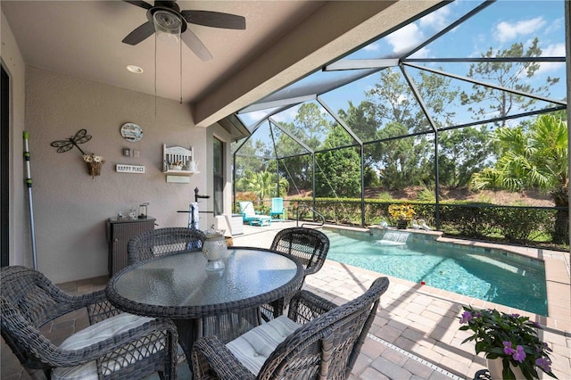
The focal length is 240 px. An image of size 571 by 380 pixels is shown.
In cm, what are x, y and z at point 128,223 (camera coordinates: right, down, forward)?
(-229, 49, 353)

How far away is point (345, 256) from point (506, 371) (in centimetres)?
468

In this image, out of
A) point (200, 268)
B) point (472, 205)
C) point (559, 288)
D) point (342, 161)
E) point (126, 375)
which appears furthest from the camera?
point (342, 161)

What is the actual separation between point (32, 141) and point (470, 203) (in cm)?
972

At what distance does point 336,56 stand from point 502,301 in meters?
4.15

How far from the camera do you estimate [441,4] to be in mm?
2248

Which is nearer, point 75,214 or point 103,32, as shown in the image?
point 103,32

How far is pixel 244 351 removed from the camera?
128 centimetres

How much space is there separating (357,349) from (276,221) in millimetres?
10093

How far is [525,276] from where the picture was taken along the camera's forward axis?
4.29m

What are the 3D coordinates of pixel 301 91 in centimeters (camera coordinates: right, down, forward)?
(38, -242, 594)

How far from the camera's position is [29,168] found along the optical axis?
3.23 metres

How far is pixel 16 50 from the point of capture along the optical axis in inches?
108

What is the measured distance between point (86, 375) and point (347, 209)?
375 inches

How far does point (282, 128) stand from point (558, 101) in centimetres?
728

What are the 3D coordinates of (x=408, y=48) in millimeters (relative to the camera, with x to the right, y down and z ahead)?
(2382, -2745, 4703)

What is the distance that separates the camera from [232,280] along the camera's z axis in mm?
1501

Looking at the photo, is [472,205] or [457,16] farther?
[472,205]

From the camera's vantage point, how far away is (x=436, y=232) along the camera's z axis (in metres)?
6.88

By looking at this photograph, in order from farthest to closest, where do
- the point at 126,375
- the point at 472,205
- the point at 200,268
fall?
the point at 472,205 → the point at 200,268 → the point at 126,375

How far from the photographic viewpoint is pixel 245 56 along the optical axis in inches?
121

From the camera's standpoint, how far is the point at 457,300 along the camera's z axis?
2.86 metres
